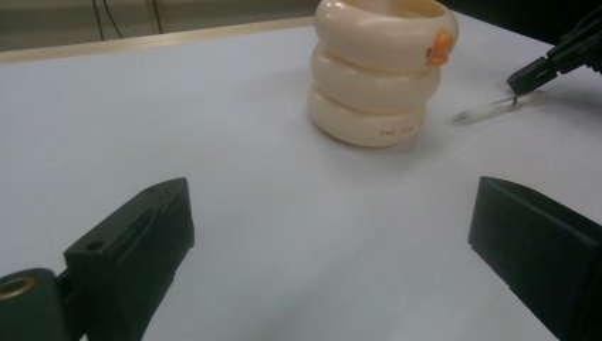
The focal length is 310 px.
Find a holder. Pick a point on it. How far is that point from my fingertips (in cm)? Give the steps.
Where the fingertips would meet: pixel (327, 191), depth: about 11.4 cm
Holder: pixel (379, 70), depth: about 20.6 cm
Ahead = object depth - fingertip depth = 20.6 - 11.4 = 9.2 cm
Right of the fingertips: about 4.3 cm
Down from the fingertips: about -7.5 cm
Distance = sqrt(ahead^2 + right^2 + down^2) = sqrt(9.2^2 + 4.3^2 + (-7.5)^2) = 12.6 cm
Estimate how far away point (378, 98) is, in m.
0.22
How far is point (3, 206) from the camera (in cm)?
18.2
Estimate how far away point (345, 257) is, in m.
0.18
